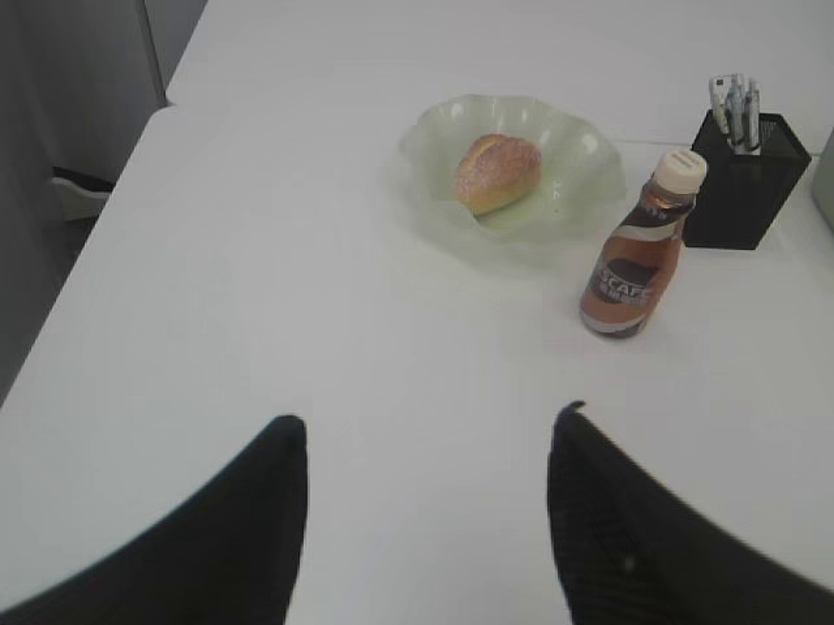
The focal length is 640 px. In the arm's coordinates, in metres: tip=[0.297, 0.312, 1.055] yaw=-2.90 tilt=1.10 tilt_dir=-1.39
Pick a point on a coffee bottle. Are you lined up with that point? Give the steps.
Coffee bottle: pixel (639, 259)
Where the gripper would land, going straight down: below the picture
Error right in the picture ≈ 0.187 m
Error up in the picture ≈ 0.282 m
Picture right, in the arm's axes = (cos(yaw), sin(yaw)) = (cos(-2.90), sin(-2.90)) = (-0.971, -0.239)
Picture up, in the arm's axes = (-sin(yaw), cos(yaw)) = (0.239, -0.971)
Move = error right × picture right + error up × picture up = 0.187 × (-0.971, -0.239) + 0.282 × (0.239, -0.971) = (-0.114, -0.319) m
New position = tip + move = (0.297, 0.312) + (-0.114, -0.319) = (0.183, -0.007) m
Distance to move = √((-0.114)² + (-0.319)²) = 0.339 m
Lined up (within 0.02 m)? 0.339 ≥ 0.02, so no
